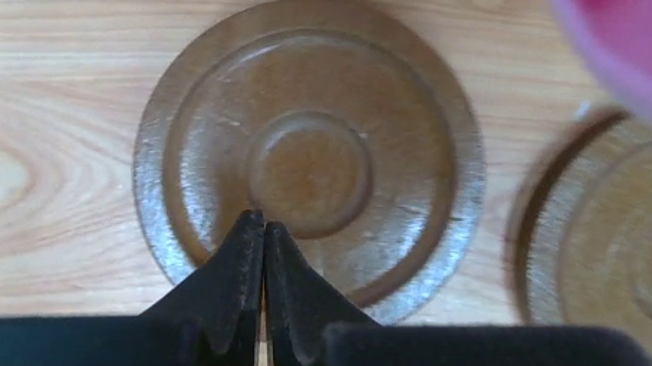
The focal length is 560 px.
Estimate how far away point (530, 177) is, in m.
0.185
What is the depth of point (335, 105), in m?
0.177
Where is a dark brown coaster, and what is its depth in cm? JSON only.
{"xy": [309, 112], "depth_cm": 17.6}
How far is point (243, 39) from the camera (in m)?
0.175
